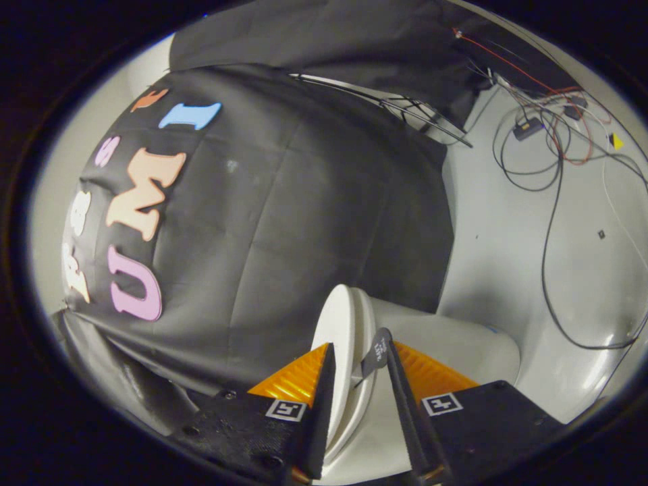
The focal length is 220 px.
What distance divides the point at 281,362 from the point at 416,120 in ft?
5.658

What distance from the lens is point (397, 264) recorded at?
63.5cm

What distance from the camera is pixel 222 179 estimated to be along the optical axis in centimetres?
59.2

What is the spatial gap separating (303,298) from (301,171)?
0.417 metres

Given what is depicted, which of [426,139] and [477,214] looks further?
[426,139]

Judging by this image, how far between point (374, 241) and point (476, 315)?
14.82 inches

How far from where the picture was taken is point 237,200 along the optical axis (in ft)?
1.950

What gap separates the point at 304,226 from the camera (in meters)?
0.603

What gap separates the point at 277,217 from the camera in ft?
1.964

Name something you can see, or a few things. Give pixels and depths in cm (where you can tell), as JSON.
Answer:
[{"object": "small dark box", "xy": [526, 127]}, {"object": "white floor", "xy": [512, 256], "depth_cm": 36.2}, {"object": "toilet bowl", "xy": [457, 345]}, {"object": "black cloth wall", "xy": [275, 223], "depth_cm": 59.8}, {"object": "toilet lid", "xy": [337, 323]}, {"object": "yellow marker", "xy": [615, 140]}]

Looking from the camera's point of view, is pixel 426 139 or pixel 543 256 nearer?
pixel 543 256

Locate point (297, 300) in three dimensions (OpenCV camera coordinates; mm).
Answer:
(-80, 184, 599)

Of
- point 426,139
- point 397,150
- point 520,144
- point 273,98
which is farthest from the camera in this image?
point 426,139

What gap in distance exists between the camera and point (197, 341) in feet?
1.926

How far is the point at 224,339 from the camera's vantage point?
1.921ft

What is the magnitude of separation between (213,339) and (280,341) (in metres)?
0.240

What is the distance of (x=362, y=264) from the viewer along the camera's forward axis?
62.3cm

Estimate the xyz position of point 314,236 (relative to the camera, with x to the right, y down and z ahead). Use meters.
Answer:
(-0.026, -0.020, 0.606)
